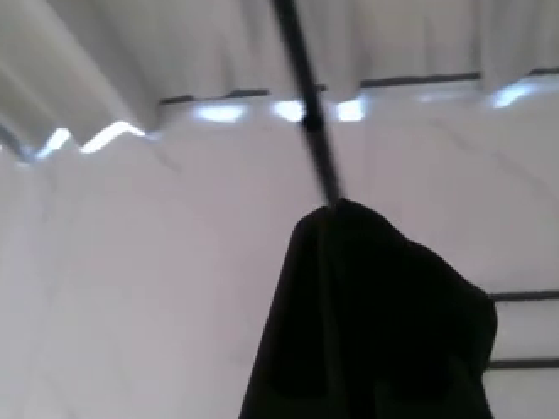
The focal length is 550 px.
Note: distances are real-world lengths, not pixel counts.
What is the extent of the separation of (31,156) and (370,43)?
40.02 inches

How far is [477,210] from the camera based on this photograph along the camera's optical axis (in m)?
1.263

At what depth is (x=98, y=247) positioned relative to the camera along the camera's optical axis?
1437 mm

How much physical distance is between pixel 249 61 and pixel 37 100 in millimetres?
558

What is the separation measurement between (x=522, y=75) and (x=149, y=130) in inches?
39.34

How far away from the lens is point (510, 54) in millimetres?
1310

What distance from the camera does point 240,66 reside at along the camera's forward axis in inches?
58.21

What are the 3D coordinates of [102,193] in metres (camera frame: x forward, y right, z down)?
(1.516, -0.482, -0.042)

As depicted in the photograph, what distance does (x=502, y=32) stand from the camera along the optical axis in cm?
126.5

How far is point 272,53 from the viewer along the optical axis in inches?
55.04

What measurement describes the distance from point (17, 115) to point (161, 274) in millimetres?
606

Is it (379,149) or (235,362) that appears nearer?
(235,362)

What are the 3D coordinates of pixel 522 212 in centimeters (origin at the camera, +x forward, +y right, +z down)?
(123.6, 55.4, 0.7)

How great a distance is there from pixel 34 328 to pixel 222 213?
54.7 cm

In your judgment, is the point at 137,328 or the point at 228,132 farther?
the point at 228,132

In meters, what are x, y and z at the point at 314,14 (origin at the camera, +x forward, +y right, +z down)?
(1.300, 0.084, -0.451)

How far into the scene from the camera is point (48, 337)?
52.88 inches

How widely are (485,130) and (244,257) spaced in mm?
672

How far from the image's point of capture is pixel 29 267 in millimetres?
1452

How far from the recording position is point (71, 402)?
4.082 ft
